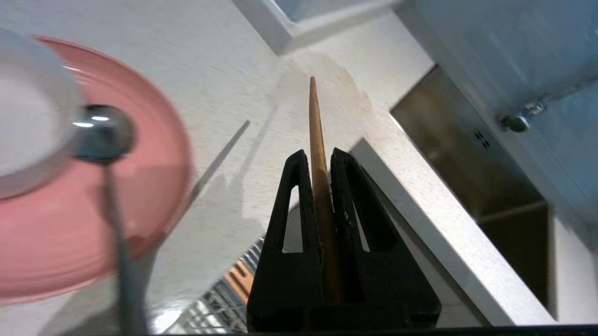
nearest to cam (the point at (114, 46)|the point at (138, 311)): point at (138, 311)
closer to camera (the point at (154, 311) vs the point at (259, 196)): point at (154, 311)
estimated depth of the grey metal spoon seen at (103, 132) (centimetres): 24
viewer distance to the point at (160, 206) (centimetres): 25
